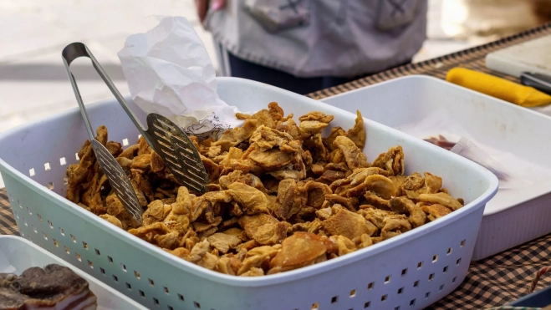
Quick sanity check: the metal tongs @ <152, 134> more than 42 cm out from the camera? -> Yes.
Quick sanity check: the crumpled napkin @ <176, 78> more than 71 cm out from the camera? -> Yes.
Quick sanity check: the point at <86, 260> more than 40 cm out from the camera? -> Yes.
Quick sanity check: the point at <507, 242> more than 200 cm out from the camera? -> No.
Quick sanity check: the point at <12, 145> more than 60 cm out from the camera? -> Yes.
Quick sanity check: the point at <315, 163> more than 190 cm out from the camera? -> No.
